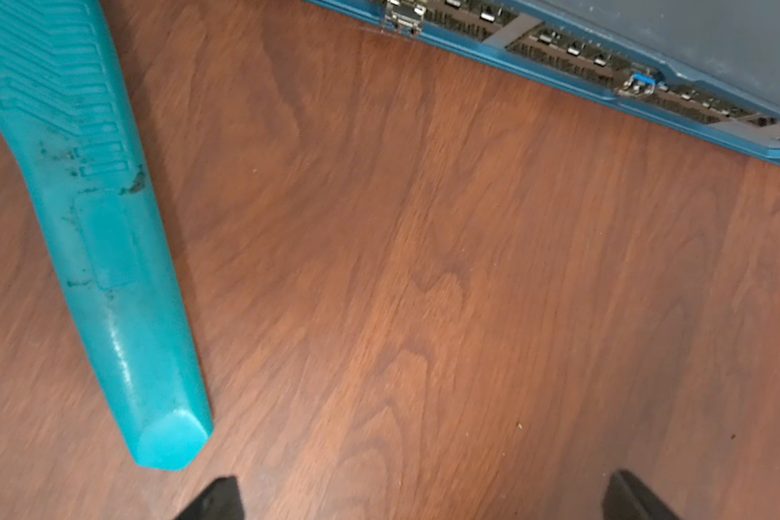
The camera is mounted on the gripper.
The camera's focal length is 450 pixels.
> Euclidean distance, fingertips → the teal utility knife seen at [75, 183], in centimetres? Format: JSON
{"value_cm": 11.9}
